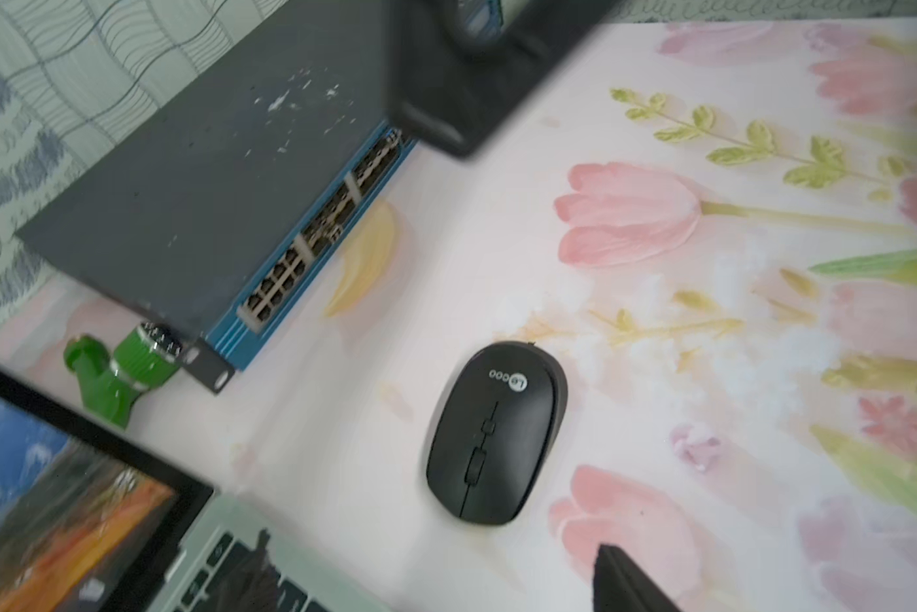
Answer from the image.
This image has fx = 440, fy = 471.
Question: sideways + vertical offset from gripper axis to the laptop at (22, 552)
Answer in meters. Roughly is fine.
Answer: The in-plane displacement from the gripper axis to the laptop at (22, 552) amounts to 0.19 m left and 0.09 m down.

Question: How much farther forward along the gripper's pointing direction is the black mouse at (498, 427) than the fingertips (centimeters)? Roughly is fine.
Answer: Around 12 cm forward.

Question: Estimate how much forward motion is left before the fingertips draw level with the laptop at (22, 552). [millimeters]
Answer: Estimated 70 mm.

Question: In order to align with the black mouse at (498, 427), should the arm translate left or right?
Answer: From what I can see, right.

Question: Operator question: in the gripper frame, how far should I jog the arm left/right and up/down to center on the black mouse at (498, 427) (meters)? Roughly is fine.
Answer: The gripper should go 0.03 m right and 0.06 m down.

